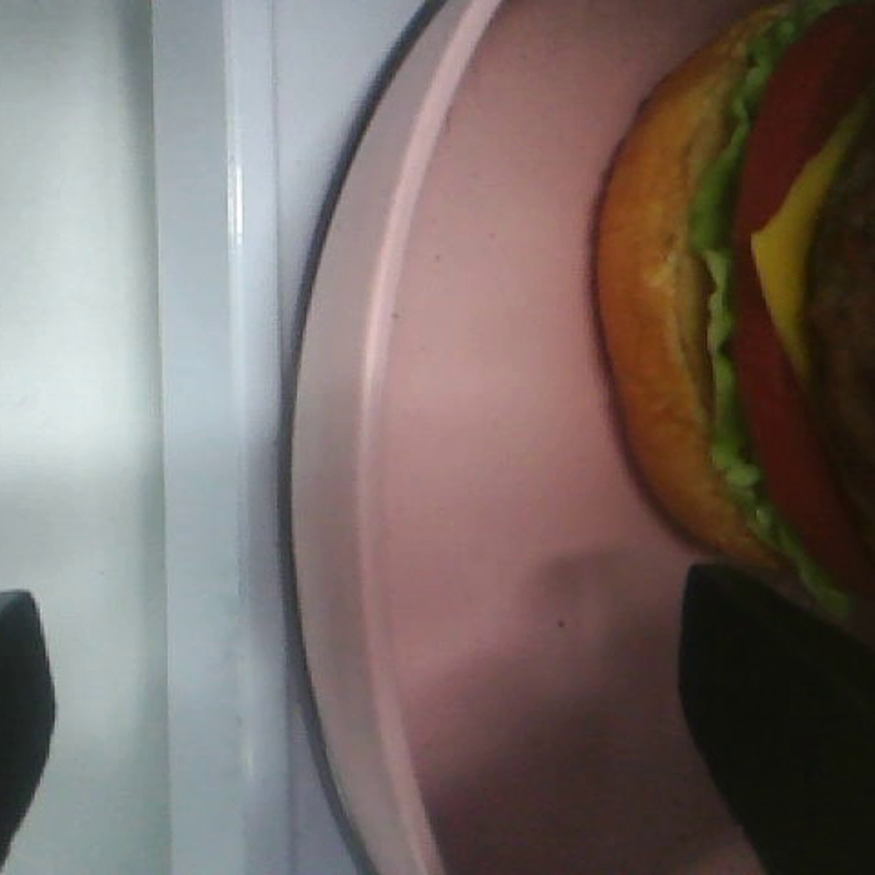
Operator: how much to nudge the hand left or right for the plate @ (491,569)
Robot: 2 centimetres to the right
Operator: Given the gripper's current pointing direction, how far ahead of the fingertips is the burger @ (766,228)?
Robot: 4 centimetres
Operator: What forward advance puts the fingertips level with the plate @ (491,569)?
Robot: 4 centimetres
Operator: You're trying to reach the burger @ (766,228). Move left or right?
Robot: right
